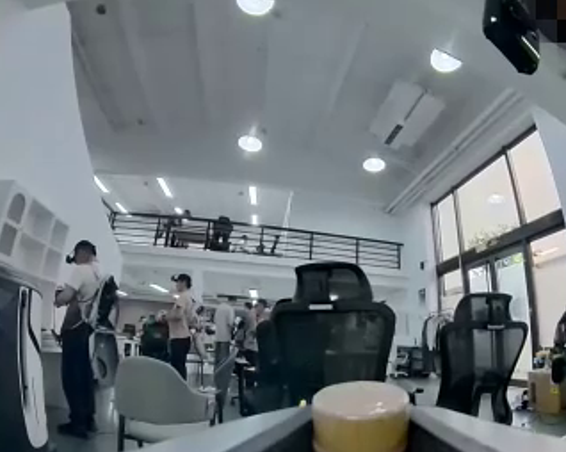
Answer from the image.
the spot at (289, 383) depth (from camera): 38.4 inches
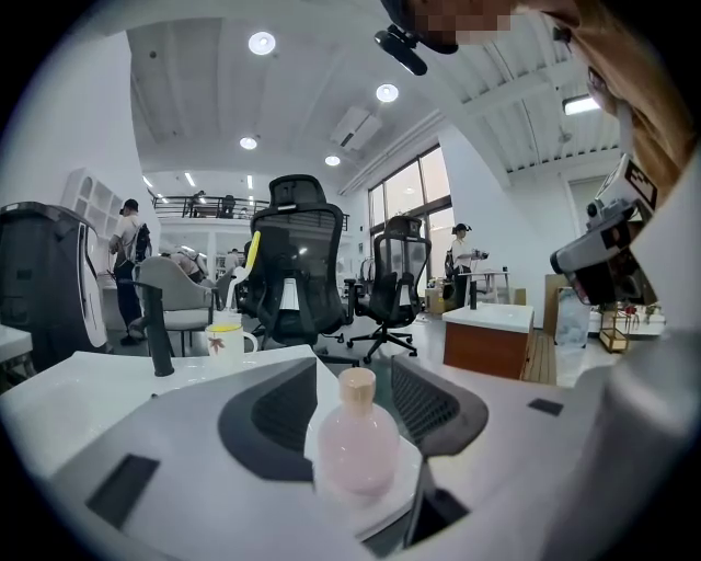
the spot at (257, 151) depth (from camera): 166.1 inches
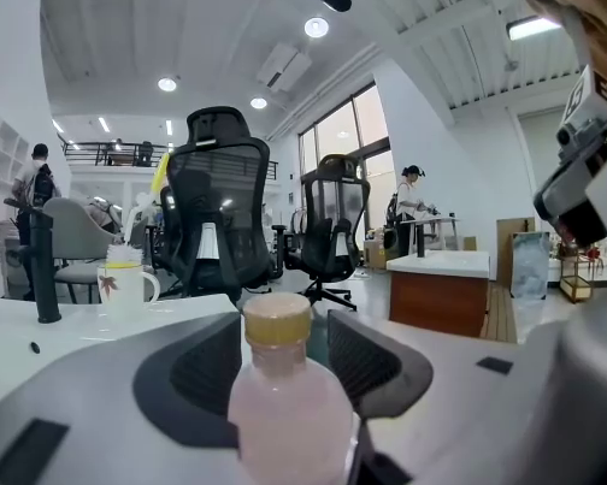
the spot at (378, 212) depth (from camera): 160.9 inches
